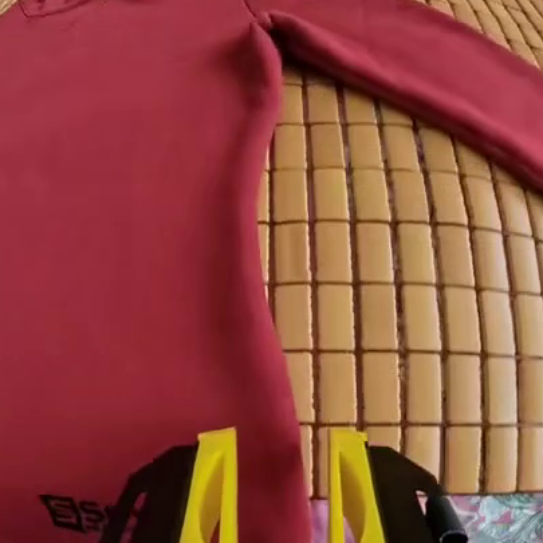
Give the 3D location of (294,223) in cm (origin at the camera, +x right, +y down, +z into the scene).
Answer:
(1.5, -3.2, 25.5)

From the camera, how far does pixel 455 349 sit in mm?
211

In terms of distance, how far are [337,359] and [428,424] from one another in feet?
0.22

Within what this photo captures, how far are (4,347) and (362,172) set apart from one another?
0.28 metres

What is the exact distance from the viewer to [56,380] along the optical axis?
22.3cm

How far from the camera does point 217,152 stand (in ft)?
0.89

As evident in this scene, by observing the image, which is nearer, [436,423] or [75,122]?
[436,423]

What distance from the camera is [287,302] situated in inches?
9.15

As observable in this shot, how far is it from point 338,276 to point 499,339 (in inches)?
4.30

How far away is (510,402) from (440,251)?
0.346ft

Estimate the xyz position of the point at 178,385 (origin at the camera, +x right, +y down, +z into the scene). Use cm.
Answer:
(-5.6, 6.5, 21.4)

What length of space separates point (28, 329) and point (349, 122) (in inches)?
10.67

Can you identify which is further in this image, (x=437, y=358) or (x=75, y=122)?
(x=75, y=122)

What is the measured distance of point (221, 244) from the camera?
0.791 ft

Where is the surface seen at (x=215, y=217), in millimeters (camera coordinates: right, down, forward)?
(-36, -35, 249)

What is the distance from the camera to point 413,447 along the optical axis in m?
0.19

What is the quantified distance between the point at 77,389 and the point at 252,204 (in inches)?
6.42

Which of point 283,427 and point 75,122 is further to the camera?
point 75,122

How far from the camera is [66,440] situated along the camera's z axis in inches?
8.17

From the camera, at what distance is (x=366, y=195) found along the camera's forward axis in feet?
0.84

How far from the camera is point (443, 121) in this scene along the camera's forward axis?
27.3 cm
